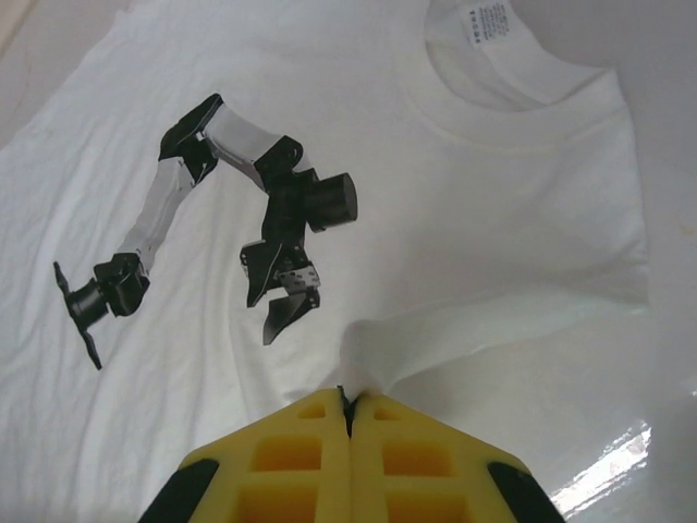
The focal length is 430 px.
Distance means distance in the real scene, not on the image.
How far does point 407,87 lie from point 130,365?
1.049 feet

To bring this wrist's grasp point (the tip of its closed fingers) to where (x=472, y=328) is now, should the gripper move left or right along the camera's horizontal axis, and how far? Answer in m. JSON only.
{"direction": "right", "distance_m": 0.077}

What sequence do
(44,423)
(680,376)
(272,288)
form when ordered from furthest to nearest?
(44,423), (272,288), (680,376)

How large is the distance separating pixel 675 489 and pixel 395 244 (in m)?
0.205

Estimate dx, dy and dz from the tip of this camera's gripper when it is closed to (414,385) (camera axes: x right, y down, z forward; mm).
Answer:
(43, 47, 186)

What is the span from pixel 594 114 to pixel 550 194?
53 millimetres

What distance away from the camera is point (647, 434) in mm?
233

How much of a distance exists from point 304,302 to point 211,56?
228 millimetres

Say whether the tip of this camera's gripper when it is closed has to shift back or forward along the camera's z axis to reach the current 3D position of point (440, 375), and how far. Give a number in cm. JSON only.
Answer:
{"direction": "forward", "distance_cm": 18.1}

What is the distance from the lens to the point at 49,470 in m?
0.392

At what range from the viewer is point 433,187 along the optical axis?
285mm

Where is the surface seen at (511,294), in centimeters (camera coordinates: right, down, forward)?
(10.1, 2.0, 26.1)

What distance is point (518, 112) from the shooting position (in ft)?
0.882

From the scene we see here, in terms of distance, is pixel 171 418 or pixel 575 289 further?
pixel 171 418

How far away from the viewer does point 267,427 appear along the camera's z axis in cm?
7.3

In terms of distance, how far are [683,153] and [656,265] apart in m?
0.064

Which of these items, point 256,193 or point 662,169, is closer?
point 662,169

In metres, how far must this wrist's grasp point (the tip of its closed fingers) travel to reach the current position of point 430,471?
0.026

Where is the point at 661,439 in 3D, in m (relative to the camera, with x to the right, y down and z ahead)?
(0.171, 0.097, 0.231)

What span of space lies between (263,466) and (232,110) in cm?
33.2

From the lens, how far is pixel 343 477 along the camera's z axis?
2.32 inches

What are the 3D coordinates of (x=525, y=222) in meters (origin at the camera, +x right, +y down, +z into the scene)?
(0.110, -0.024, 0.262)

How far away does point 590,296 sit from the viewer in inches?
9.70

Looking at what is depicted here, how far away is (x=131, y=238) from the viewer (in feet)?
1.243

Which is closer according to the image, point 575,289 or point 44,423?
point 575,289

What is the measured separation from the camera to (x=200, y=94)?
1.193 feet

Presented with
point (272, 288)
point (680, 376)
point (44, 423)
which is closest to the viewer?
point (680, 376)
